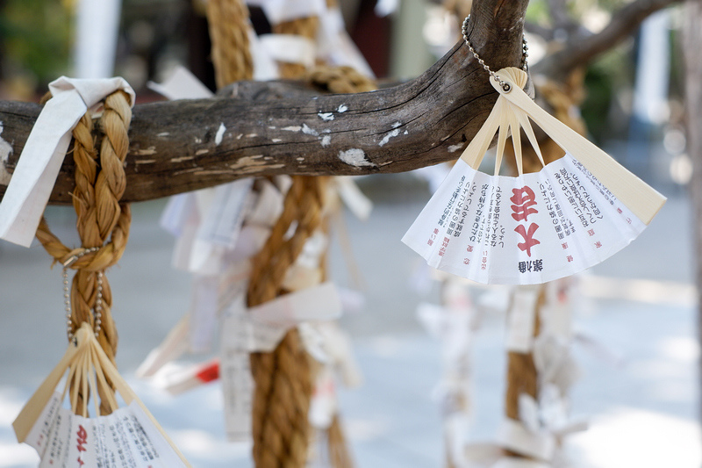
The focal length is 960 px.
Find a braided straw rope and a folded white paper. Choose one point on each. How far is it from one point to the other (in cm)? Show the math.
Braided straw rope: pixel (96, 220), depth ≈ 38.2 cm
Folded white paper: pixel (290, 48), depth ≈ 59.9 cm
Difference in the image plane ≈ 12.7 cm
Depth difference = 59.9 - 38.2 = 21.7 cm
Straight-line distance = √(difference in the image plane² + depth difference²) = √(12.7² + 21.7²) = 25.1 cm
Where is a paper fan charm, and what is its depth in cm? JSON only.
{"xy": [531, 203], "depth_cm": 35.6}
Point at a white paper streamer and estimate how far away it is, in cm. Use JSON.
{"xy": [339, 44], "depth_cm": 64.1}
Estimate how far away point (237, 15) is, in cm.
51.8
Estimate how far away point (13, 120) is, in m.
0.390
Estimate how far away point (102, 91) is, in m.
0.387
